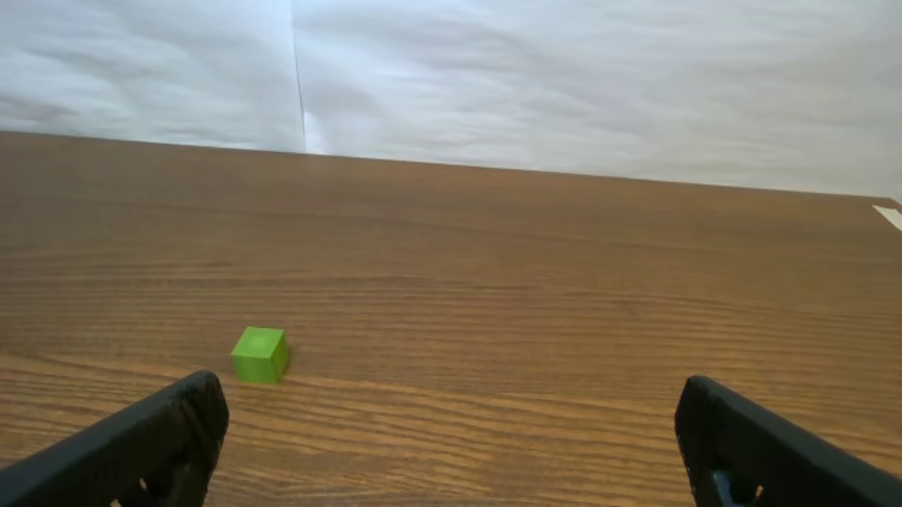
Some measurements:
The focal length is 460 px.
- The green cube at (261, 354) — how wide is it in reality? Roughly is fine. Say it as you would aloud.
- four centimetres
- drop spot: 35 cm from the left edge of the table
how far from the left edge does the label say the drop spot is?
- 35 cm
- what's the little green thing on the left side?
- a small cube
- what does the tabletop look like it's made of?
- it looks like wood, with visible grain lines.
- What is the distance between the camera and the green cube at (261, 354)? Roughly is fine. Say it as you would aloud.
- thirty centimetres
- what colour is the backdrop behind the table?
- white
